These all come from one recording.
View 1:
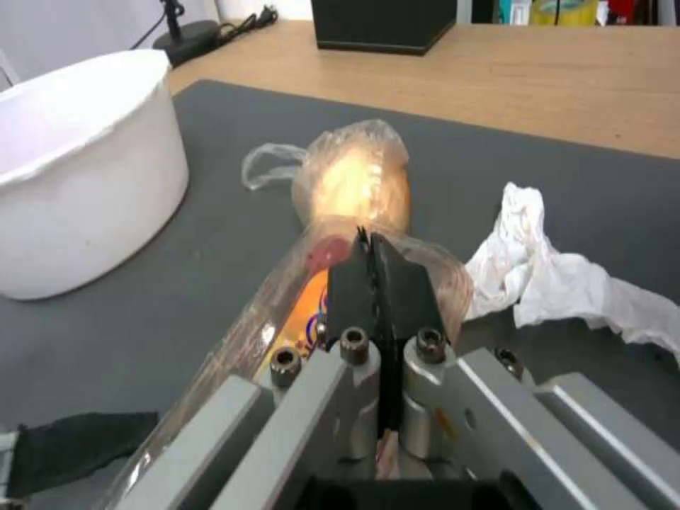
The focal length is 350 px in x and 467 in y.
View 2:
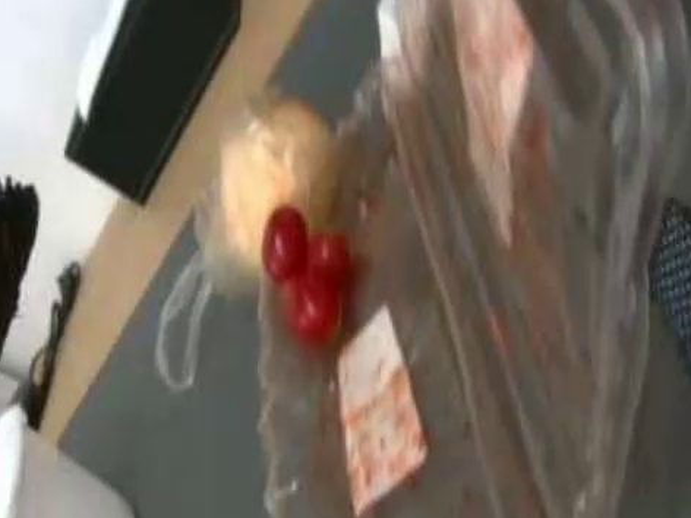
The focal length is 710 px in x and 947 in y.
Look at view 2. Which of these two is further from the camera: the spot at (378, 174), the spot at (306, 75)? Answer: The spot at (306, 75).
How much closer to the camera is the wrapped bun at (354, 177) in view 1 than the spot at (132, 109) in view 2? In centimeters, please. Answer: 48.0 cm.
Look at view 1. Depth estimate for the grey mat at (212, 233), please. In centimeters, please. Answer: 31.1 cm.
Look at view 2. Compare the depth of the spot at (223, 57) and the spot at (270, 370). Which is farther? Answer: The spot at (223, 57).
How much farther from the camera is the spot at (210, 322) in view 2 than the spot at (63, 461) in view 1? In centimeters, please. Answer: 30.0 cm.
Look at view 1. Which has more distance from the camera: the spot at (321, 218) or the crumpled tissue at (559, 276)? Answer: The spot at (321, 218).
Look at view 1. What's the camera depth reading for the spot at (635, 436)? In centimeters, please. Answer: 6.2 cm.
